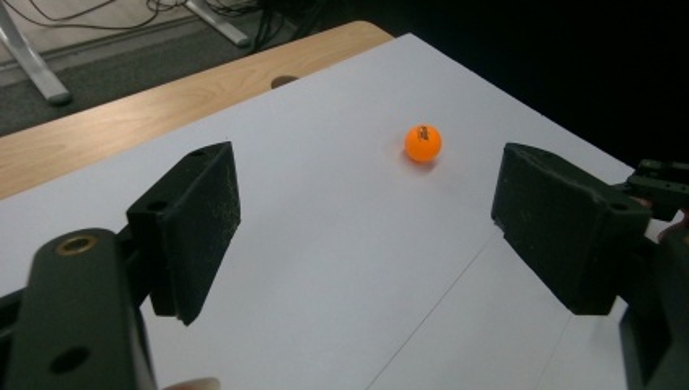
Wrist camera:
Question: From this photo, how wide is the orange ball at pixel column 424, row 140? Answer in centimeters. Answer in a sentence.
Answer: Edge to edge, the orange ball at pixel column 424, row 140 spans 3.8 cm.

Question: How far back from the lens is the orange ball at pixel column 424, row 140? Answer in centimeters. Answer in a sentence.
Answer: The estimated depth of the orange ball at pixel column 424, row 140 from the camera is 37.2 cm.

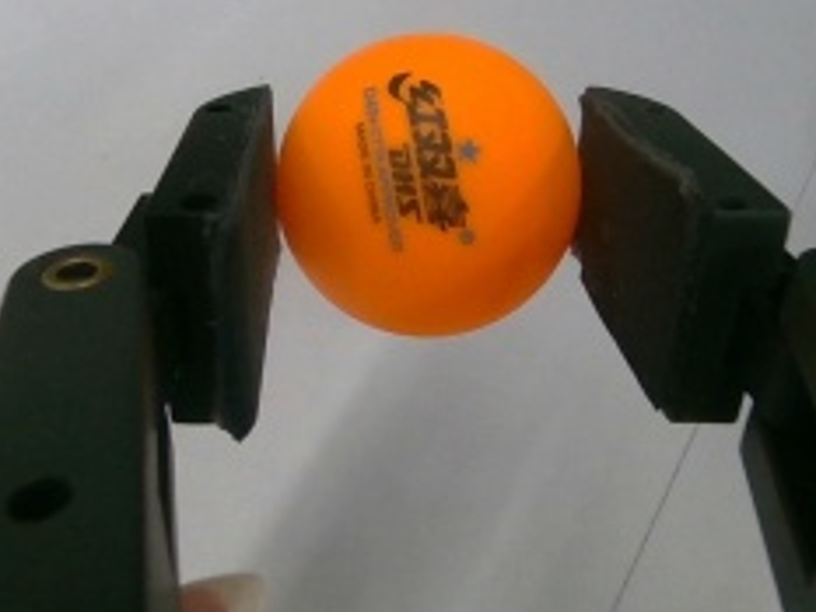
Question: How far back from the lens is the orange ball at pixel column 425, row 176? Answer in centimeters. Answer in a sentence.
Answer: The estimated depth of the orange ball at pixel column 425, row 176 from the camera is 9.1 cm.

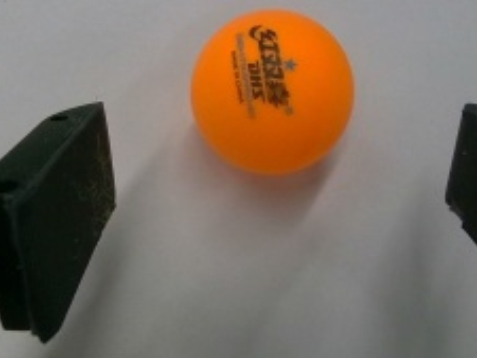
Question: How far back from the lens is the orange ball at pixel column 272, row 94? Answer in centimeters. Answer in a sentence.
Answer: The estimated depth of the orange ball at pixel column 272, row 94 from the camera is 9.6 cm.

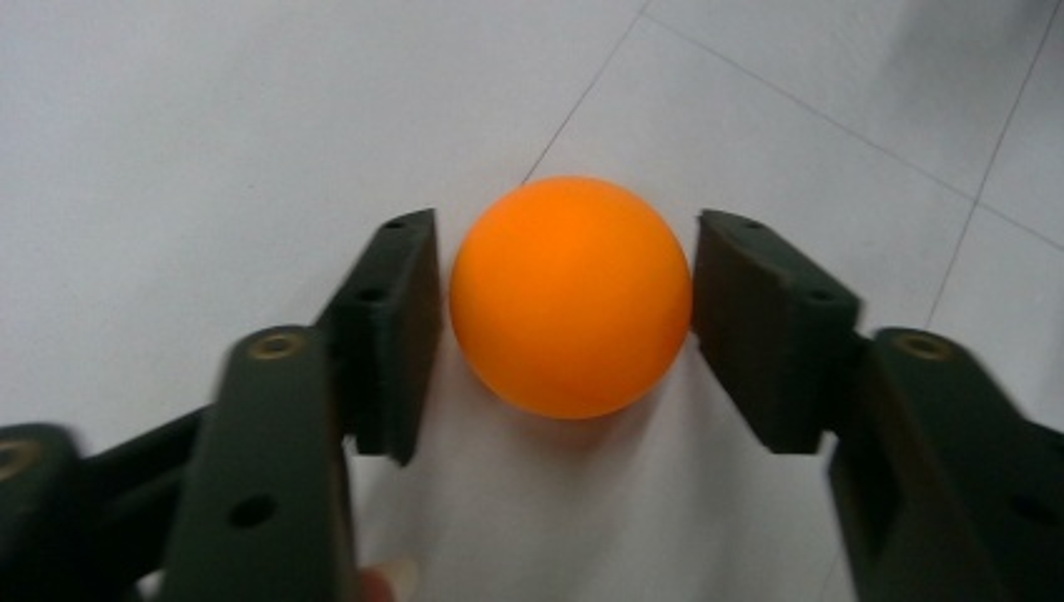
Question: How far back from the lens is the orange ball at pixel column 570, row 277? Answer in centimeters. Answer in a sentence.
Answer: The estimated depth of the orange ball at pixel column 570, row 277 from the camera is 8.0 cm.

